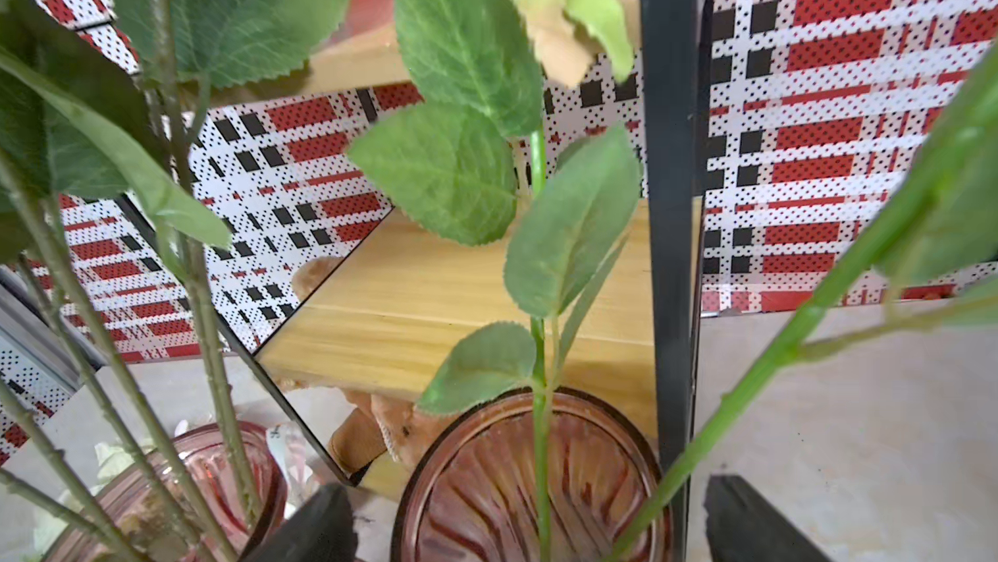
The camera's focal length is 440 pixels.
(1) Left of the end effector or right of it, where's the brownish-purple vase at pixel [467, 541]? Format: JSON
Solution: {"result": "left"}
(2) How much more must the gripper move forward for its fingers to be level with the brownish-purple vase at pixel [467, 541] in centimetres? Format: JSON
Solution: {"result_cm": 4.7}
